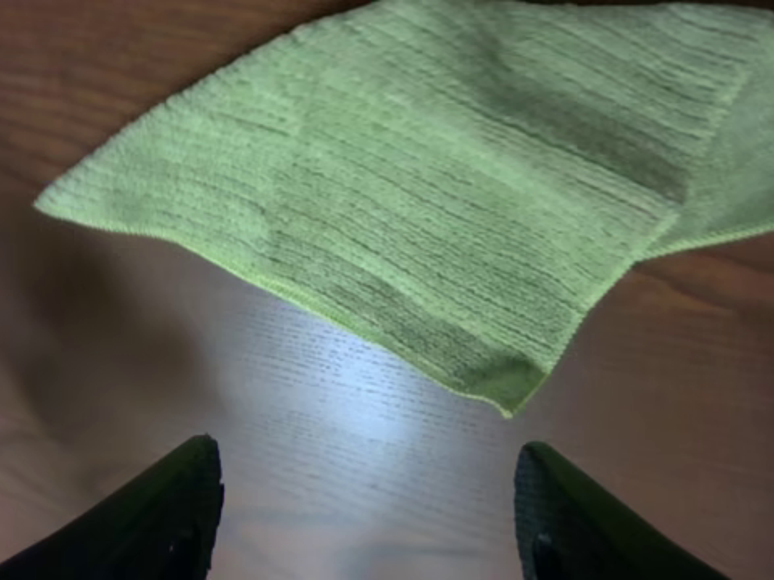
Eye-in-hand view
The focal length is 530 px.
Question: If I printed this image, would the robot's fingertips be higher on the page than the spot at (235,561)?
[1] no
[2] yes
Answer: 2

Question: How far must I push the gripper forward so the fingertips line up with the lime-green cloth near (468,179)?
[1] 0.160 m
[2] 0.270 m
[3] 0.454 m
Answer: 1

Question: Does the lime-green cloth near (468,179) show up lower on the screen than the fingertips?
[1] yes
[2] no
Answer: 2

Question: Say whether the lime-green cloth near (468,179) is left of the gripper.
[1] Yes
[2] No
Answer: 2

